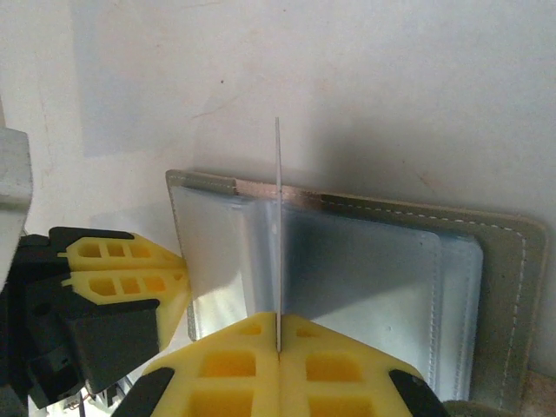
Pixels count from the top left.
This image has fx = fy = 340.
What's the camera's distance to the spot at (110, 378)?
about 15.7 cm
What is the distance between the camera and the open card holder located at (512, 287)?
about 8.5 cm
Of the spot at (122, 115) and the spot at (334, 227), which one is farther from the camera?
the spot at (122, 115)
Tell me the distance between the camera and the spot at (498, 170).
about 8.3 cm
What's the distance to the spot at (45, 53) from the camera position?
about 30.3 cm
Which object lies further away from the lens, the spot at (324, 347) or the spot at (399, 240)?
the spot at (399, 240)
